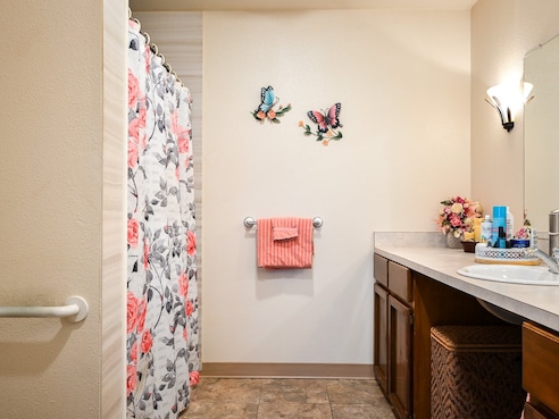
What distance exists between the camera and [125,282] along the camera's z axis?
1.02 meters

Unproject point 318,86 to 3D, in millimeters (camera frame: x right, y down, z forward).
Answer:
(256, -797, 2569)

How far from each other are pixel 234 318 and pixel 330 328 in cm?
62

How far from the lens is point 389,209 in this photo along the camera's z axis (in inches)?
100

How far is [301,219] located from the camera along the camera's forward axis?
249 cm

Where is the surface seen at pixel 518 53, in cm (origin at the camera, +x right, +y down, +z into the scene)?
(122, -79, 200)

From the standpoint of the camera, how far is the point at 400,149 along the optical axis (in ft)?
8.37

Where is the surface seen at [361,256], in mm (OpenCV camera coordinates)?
(537, 304, 2544)

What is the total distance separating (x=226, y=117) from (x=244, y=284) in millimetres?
1097

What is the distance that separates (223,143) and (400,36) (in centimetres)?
134

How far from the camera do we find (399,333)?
1.88 metres

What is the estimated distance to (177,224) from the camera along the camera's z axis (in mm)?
1990

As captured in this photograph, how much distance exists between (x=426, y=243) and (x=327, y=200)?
692 millimetres

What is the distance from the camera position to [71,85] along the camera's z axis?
0.91m

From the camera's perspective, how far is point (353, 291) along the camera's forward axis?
2538 mm

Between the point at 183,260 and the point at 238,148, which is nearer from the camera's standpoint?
the point at 183,260

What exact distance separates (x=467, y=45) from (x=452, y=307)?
1.79 meters

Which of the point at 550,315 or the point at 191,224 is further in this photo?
the point at 191,224

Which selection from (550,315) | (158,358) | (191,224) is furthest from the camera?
(191,224)

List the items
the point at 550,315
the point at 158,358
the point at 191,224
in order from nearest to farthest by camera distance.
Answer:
the point at 550,315, the point at 158,358, the point at 191,224

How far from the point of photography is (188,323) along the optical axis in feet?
7.06

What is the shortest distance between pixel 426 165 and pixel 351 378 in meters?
1.46
